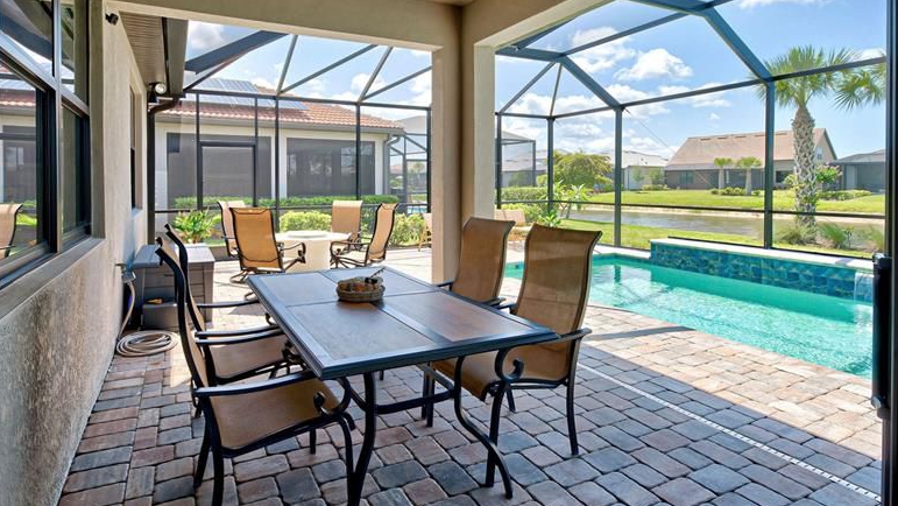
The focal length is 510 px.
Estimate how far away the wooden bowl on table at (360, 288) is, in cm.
271.1
